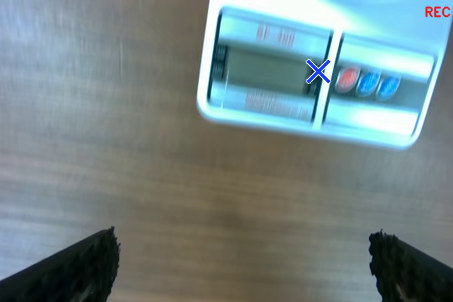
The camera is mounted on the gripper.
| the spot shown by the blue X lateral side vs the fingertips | Right. |
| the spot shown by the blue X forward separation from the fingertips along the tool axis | 10.0cm. |
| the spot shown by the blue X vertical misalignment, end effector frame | Up 4.3cm. |
